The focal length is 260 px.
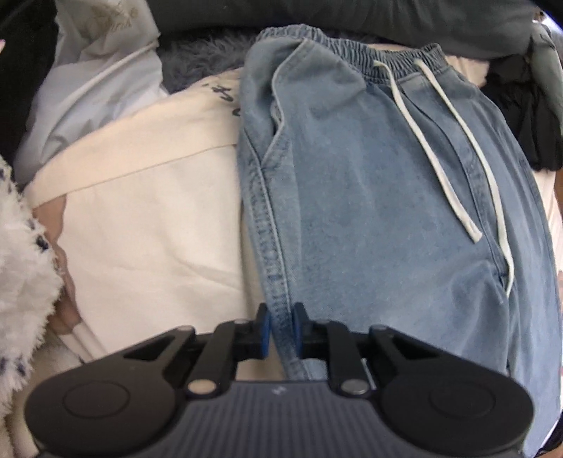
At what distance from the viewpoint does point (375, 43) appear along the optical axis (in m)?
0.28

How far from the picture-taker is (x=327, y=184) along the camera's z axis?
7.49 inches

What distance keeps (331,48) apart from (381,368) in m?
0.27

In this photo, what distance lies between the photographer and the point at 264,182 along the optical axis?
0.536 ft

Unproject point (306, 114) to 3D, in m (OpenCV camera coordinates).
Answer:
(0.022, -0.109, 0.192)

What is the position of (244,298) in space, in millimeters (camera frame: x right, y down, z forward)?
(-23, 33, 169)

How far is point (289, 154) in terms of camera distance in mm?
168

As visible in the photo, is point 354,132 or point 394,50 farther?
point 394,50

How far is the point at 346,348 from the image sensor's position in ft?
0.27

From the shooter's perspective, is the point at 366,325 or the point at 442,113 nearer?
the point at 366,325

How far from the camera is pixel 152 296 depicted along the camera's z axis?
5.91 inches

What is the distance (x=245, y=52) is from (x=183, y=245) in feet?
0.74

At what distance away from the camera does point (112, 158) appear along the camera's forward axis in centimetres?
14.8

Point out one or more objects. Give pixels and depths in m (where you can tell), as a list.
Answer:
- cream sheet (151, 218): 0.156 m
- dark grey pillow (352, 13)
- white drawstring (436, 166): 0.219 m

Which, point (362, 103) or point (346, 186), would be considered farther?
point (362, 103)

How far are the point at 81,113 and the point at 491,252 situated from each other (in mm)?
425

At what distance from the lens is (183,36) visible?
0.21m

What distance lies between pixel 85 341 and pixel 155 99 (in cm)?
20.3
